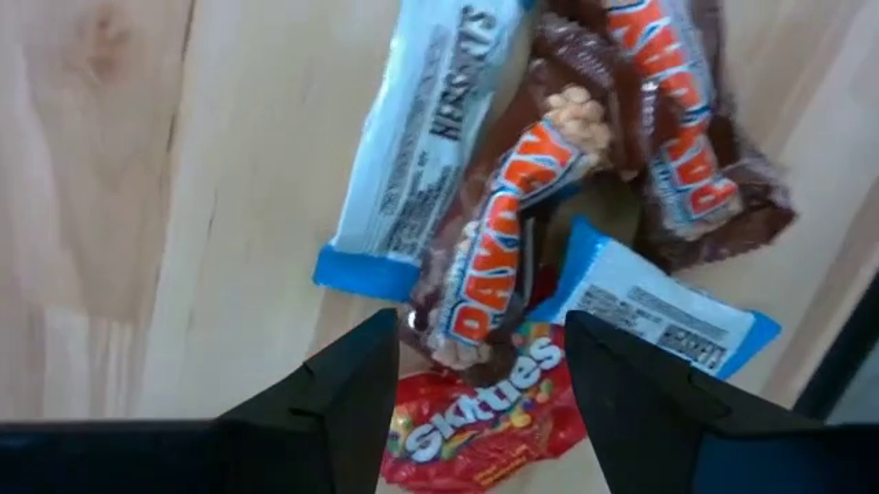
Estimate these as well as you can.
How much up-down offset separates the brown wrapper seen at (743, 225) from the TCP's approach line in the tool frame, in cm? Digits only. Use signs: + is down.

-2.0

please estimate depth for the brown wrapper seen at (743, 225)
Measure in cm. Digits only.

12.4

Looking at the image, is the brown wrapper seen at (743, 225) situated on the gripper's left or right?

right

